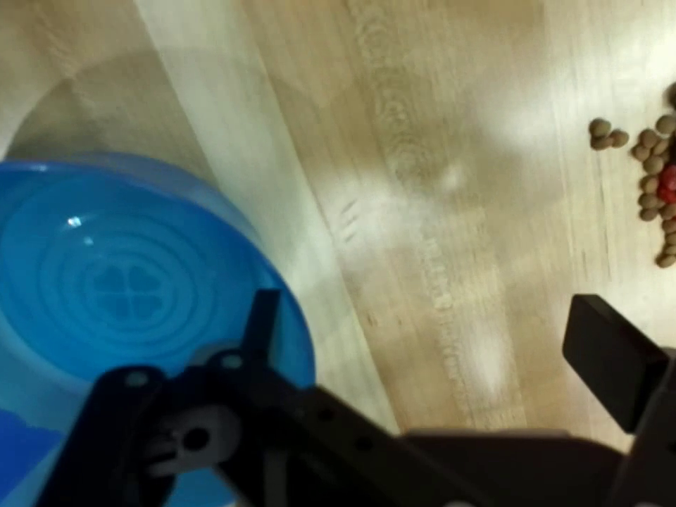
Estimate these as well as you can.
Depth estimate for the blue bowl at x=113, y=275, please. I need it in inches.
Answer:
7 inches
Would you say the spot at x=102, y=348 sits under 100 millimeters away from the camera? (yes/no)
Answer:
No
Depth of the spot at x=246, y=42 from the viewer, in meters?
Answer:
0.14 meters
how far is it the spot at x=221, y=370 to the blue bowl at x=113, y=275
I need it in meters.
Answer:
0.08 meters
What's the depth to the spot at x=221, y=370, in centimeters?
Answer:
11 centimeters
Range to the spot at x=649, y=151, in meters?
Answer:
0.17 meters
